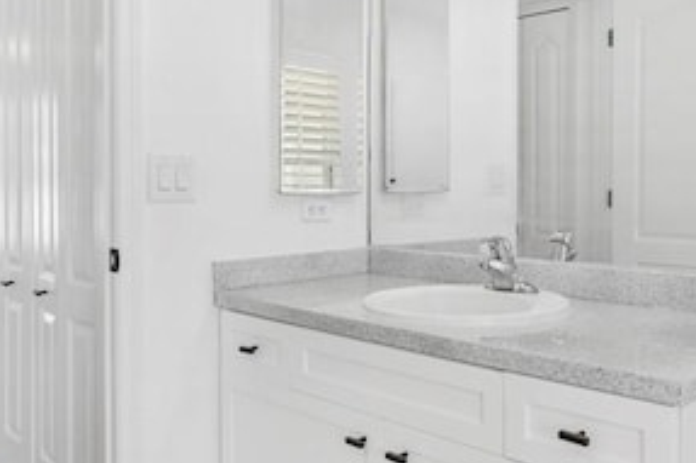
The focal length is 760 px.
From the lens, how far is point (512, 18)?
2097mm

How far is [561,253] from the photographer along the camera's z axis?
198 centimetres

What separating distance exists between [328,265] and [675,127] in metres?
1.07

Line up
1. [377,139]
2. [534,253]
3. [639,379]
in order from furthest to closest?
[377,139] → [534,253] → [639,379]

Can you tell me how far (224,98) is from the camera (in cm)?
208

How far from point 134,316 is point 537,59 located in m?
1.24

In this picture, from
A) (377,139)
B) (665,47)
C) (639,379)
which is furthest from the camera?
(377,139)

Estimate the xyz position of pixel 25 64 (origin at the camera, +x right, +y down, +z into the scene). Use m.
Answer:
(-1.07, -0.56, 2.64)

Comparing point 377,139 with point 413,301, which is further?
point 377,139

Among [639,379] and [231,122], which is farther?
[231,122]

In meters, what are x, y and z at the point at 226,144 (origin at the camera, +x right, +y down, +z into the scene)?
(-0.32, -0.24, 2.09)

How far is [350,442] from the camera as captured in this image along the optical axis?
1655 millimetres

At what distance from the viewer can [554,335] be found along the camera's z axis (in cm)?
145

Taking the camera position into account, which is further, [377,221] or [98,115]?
[377,221]

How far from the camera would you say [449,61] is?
90.4 inches

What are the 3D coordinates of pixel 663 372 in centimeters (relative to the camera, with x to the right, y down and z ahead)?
(49, 22, 116)

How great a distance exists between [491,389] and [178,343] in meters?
0.95

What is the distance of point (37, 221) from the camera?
257 cm

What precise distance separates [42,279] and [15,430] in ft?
2.14

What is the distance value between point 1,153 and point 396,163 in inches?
59.0

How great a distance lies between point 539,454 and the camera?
1.30 meters

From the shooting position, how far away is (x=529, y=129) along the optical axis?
81.1 inches

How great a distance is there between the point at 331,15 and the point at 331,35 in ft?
0.19
